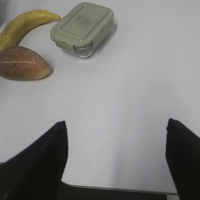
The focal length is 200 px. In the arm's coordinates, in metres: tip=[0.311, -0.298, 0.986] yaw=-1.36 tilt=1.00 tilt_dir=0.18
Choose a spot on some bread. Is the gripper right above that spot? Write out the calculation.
Bread: at (21, 62)
Spot straight below the gripper: (108, 190)
Offset right in the picture ≈ -0.169 m
Offset up in the picture ≈ 0.222 m
Picture right, in the arm's axes = (cos(yaw), sin(yaw)) = (cos(-1.36), sin(-1.36)) = (0.209, -0.978)
Picture up, in the arm's axes = (-sin(yaw), cos(yaw)) = (0.978, 0.209)
Move = offset right × picture right + offset up × picture up = -0.169 × (0.209, -0.978) + 0.222 × (0.978, 0.209) = (0.182, 0.212) m
New position = tip + move = (0.311, -0.298) + (0.182, 0.212) = (0.493, -0.086) m
Distance to move = √(0.182² + 0.212²) = 0.279 m
Lined up (within 0.02 m)? 0.279 ≥ 0.02, so no
